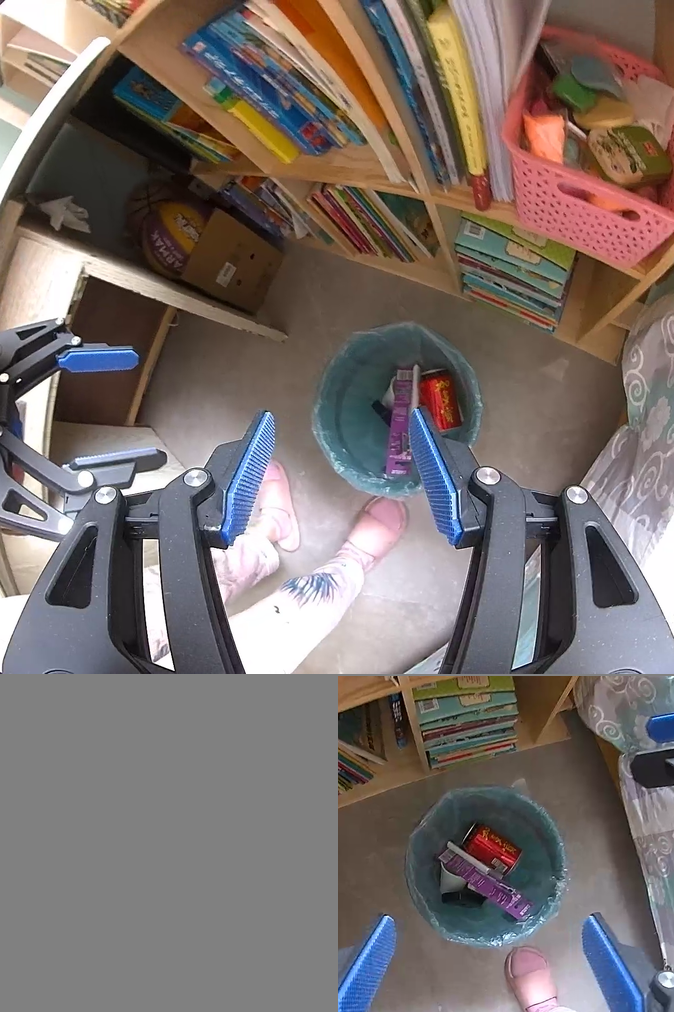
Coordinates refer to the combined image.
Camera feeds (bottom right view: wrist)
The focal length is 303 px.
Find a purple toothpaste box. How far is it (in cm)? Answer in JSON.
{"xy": [488, 883], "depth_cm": 54.8}
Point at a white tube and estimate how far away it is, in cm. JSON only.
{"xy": [468, 858], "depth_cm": 59.0}
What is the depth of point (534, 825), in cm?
50.7
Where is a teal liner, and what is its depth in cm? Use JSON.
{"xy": [537, 838], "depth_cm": 52.1}
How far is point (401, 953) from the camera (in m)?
0.664
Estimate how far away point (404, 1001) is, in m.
0.647
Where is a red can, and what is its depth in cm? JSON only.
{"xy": [491, 844], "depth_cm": 57.8}
